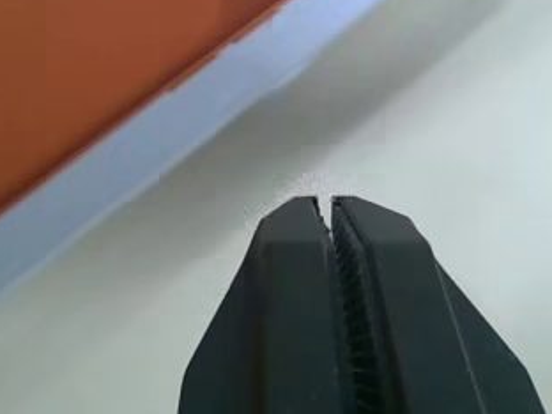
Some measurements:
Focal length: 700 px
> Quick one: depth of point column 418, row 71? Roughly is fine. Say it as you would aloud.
Fourteen centimetres.
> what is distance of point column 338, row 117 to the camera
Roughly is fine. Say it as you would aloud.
Fourteen centimetres.
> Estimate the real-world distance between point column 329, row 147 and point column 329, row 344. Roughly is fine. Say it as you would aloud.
Seven centimetres.
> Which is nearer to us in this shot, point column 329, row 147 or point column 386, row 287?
Point column 386, row 287.
